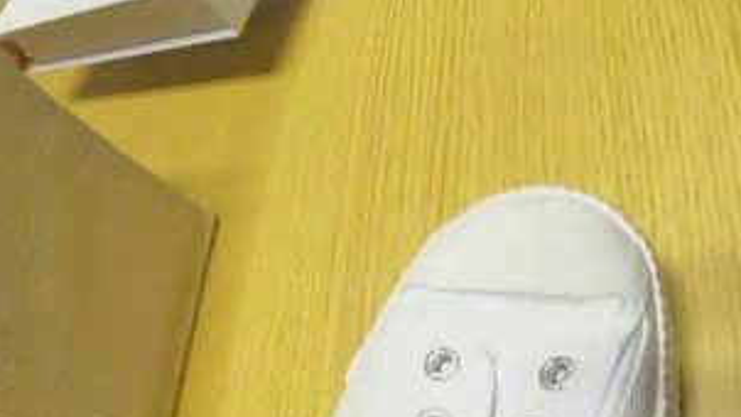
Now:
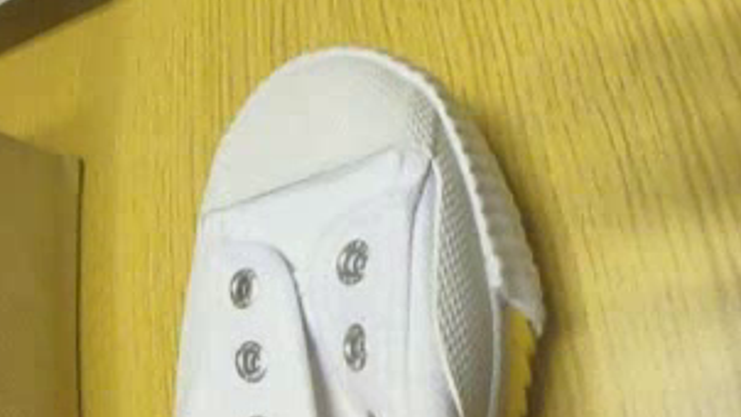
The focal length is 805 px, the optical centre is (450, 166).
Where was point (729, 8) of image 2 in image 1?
out of view
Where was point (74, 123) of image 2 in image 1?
[216, 179]
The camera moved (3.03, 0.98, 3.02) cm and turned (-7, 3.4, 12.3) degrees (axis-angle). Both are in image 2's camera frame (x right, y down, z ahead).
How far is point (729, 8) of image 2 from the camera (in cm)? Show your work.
Match in image 1: out of view, so can't triangulate
Depth ≈ 18.5 cm
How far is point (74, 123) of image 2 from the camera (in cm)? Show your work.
Match in image 1: (216, 179)
Lens distortion: too large to triangulate
Depth ≈ 30.1 cm
